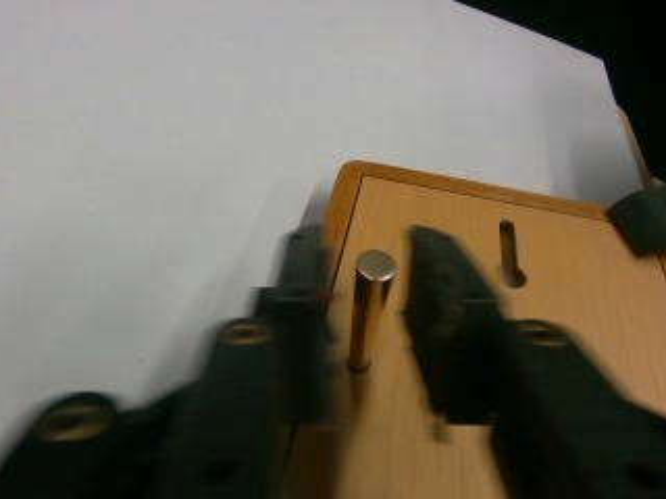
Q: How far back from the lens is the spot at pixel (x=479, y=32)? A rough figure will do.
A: 0.34 m
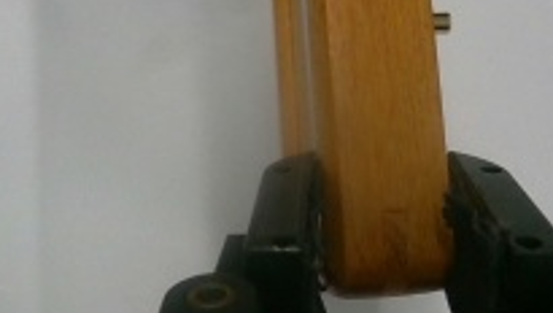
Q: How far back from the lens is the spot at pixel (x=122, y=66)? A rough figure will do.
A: 0.20 m
